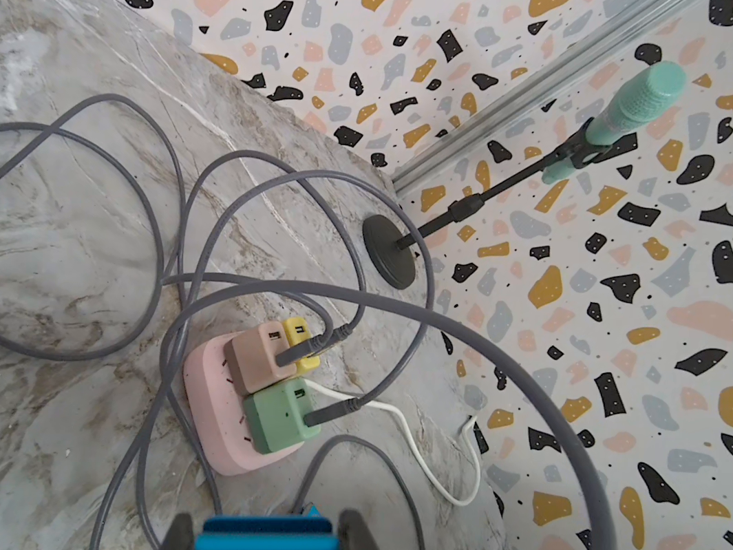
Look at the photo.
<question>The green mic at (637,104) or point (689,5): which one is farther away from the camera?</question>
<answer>Point (689,5).</answer>
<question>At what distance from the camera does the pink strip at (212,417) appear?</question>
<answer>0.316 m.</answer>
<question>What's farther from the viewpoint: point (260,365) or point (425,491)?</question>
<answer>Point (425,491).</answer>
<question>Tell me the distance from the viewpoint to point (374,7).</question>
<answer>0.614 m.</answer>
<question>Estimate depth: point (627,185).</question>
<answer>0.736 m.</answer>
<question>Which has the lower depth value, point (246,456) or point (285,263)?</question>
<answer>Point (246,456).</answer>
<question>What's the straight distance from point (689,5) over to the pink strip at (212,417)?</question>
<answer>0.809 m.</answer>
